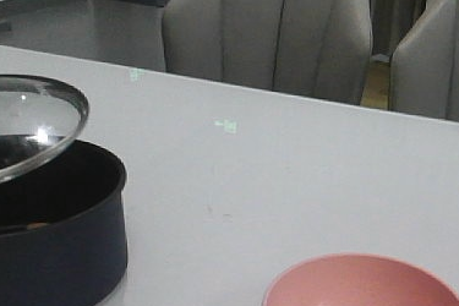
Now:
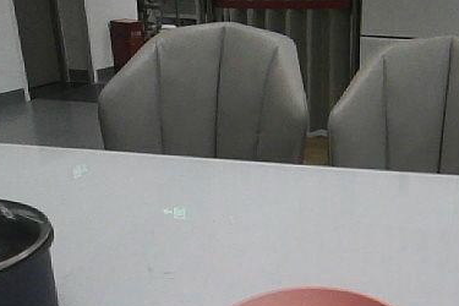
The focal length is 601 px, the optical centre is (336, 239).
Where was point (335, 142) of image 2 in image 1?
[397, 81]
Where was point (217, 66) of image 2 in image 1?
out of view
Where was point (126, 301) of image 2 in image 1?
[187, 241]
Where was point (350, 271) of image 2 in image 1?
[404, 230]
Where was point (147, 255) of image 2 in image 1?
[207, 193]
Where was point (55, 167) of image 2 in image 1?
[120, 88]
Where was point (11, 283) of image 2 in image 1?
[86, 225]
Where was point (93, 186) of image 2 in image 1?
[157, 113]
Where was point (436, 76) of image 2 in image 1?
out of view
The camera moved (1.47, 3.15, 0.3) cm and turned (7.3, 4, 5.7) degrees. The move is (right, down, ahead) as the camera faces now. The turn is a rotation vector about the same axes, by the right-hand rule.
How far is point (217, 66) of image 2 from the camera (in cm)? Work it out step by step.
Match in image 1: out of view, so can't triangulate
Depth ≈ 138.9 cm
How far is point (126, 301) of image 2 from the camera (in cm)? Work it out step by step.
Match in image 1: (187, 241)
Lens distortion: small
With the camera's turn undone = (187, 241) rotated by (-7.3, -4, -5.7) degrees = (145, 336)
Parallax in y = 336 - 301 = 35 px
Pixels from centre = 336 - 239 = 97 px
Depth = (focal length * move down - pixels from centre * move ahead) / parallax = (601 * 3.15 - 97 * 0.3) / 35 = (1893.15 - 29.1) / 35 = 1864.05 / 35 = 53.3 cm
